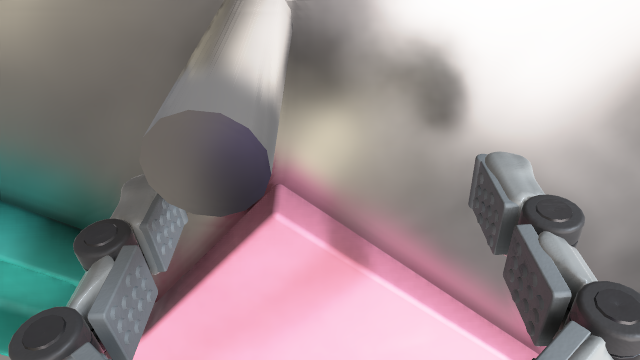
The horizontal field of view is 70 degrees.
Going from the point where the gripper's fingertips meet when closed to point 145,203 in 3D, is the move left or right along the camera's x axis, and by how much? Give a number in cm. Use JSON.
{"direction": "left", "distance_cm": 4.5}

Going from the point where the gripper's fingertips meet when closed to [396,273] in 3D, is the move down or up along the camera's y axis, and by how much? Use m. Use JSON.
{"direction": "down", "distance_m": 0.034}

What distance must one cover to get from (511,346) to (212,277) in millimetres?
136

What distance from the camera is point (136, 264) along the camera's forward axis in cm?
10.3

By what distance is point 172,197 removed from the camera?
7.4cm

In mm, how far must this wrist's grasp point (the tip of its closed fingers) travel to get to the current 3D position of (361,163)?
28

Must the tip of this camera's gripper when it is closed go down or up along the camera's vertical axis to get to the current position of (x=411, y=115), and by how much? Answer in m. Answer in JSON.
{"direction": "up", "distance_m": 0.022}

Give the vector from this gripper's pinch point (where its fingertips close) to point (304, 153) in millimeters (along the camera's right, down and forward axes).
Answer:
(-6, -11, 22)

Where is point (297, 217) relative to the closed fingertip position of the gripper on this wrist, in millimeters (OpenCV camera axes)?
(-9, 11, 21)

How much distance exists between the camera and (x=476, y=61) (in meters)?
0.133

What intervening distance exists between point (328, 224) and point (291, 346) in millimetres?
60

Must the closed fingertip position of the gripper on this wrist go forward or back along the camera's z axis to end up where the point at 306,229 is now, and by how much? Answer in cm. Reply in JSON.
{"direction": "forward", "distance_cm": 2.1}

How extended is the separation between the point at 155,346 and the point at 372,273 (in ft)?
0.315

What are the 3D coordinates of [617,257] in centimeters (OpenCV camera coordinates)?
(11.8, 3.1, 18.2)

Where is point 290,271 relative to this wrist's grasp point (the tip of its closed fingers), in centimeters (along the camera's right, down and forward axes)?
(-1.2, 3.0, 3.0)

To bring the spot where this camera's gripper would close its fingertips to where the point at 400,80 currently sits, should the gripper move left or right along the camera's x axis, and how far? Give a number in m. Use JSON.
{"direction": "right", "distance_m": 0.023}

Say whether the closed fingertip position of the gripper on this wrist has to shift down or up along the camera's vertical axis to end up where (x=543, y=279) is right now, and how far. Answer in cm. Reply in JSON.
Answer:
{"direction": "down", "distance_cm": 1.8}

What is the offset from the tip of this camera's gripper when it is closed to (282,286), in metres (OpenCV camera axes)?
(-0.015, 0.037, 0.035)

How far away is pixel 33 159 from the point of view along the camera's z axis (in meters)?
0.154

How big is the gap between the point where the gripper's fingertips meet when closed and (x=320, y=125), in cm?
2.5
